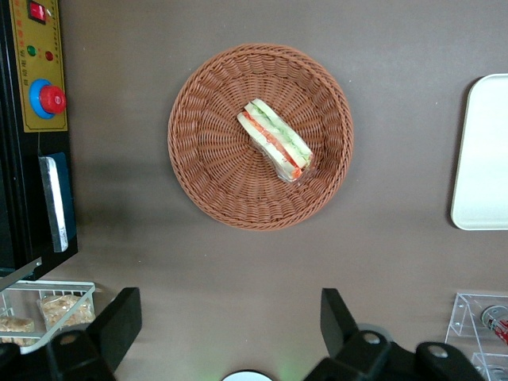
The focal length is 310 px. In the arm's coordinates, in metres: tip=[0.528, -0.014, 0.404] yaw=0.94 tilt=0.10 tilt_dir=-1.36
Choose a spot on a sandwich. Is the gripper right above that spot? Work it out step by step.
Sandwich: at (276, 151)
Spot straight below the gripper: (262, 172)
Offset right in the picture ≈ 0.024 m
Offset up in the picture ≈ 0.046 m
Picture right, in the arm's axes = (cos(yaw), sin(yaw)) = (cos(0.94), sin(0.94)) = (0.590, 0.808)
Picture up, in the arm's axes = (-sin(yaw), cos(yaw)) = (-0.808, 0.590)
Move = offset right × picture right + offset up × picture up = 0.024 × (0.590, 0.808) + 0.046 × (-0.808, 0.590) = (-0.023, 0.047) m
New position = tip + move = (0.528, -0.014) + (-0.023, 0.047) = (0.505, 0.033) m
Length of the move = √((-0.023)² + 0.047²) = 0.052 m
Lined up (within 0.02 m)? 0.052 ≥ 0.02, so no
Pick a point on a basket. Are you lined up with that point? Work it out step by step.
Basket: at (206, 159)
Spot straight below the gripper: (262, 172)
Offset right in the picture ≈ -0.097 m
Offset up in the picture ≈ 0.024 m
Picture right, in the arm's axes = (cos(yaw), sin(yaw)) = (cos(0.94), sin(0.94)) = (0.590, 0.808)
Picture up, in the arm's axes = (-sin(yaw), cos(yaw)) = (-0.808, 0.590)
Move = offset right × picture right + offset up × picture up = -0.097 × (0.590, 0.808) + 0.024 × (-0.808, 0.590) = (-0.077, -0.064) m
New position = tip + move = (0.528, -0.014) + (-0.077, -0.064) = (0.451, -0.078) m
Length of the move = √((-0.077)² + (-0.064)²) = 0.100 m
Lined up (within 0.02 m)? 0.100 ≥ 0.02, so no
